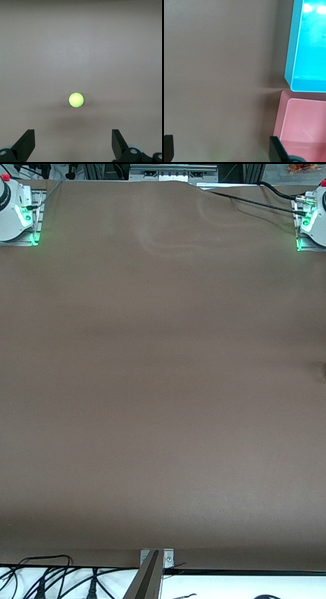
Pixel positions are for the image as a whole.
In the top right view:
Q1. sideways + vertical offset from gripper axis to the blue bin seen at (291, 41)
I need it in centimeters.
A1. Right: 18.5 cm, up: 13.6 cm

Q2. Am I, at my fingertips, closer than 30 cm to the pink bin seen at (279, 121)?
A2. Nope

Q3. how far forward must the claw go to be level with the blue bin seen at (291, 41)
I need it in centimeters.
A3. About 33.9 cm

